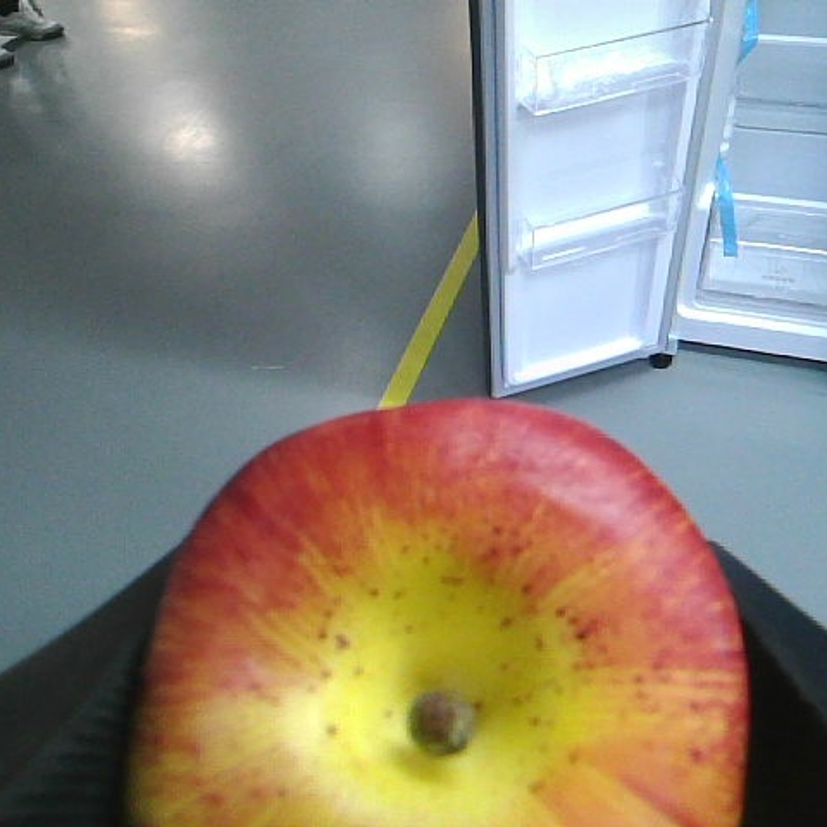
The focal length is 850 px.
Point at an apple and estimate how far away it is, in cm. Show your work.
Location: (445, 612)
Endpoints: (159, 613), (736, 613)
Size in the image = 736 - 159 = 577 px
True size ≈ 5.9 cm
Distance = focal length × true size / size in the image = 850 × 5.9 / 577 = 8.7 cm
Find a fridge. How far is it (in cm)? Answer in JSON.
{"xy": [702, 167], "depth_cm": 148.1}
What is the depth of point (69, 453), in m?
1.714
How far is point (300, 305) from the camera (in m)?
1.999
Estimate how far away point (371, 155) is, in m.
2.467
